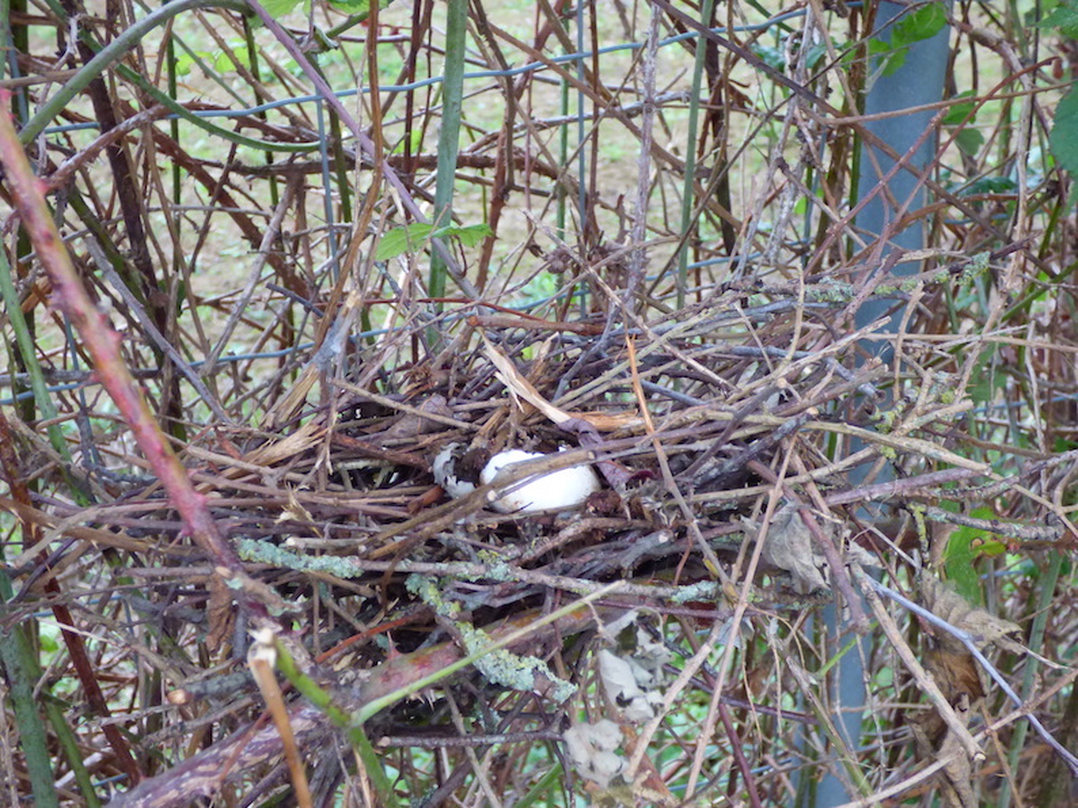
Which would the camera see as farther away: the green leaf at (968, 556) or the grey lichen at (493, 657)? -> The green leaf
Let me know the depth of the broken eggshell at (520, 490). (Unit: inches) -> 15.8 inches
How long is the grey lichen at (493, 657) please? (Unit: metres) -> 0.051 metres
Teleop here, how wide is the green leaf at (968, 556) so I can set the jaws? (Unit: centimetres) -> 1.7 centimetres
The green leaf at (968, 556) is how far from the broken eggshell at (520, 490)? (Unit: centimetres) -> 15.5 centimetres
